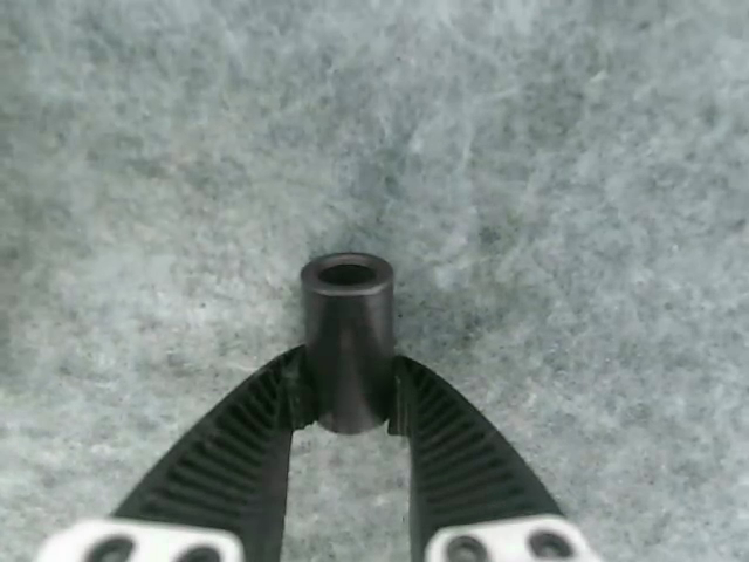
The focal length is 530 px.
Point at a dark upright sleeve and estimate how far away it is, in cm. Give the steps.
Location: (346, 334)
Edges: (347, 253), (350, 433)
Apparent size = sqrt((350 - 347)^2 + (433 - 253)^2) = 180 px
Physical size ≈ 3.9 cm
Depth = focal length * physical size / apparent size = 530 * 3.9 / 180 = 11.5 cm
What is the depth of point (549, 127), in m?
0.110
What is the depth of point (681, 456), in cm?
13.3
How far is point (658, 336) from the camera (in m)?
0.124
